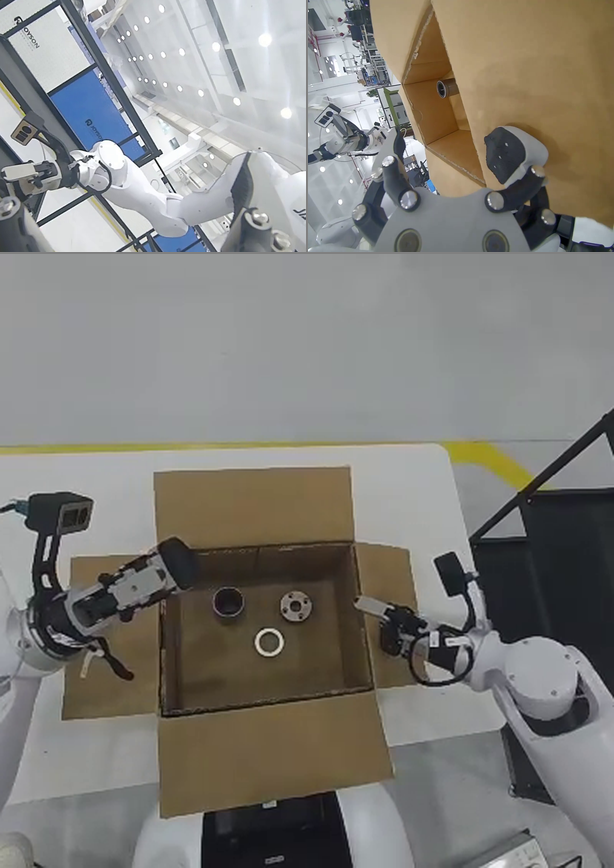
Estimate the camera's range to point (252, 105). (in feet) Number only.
17.9
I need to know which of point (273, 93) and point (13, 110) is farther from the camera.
point (273, 93)
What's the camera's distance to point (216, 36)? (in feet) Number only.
17.0
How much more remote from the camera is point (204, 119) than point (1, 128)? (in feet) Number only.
15.3
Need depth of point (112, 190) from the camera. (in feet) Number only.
1.6
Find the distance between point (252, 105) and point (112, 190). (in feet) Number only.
18.2
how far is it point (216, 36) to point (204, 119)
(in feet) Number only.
7.9
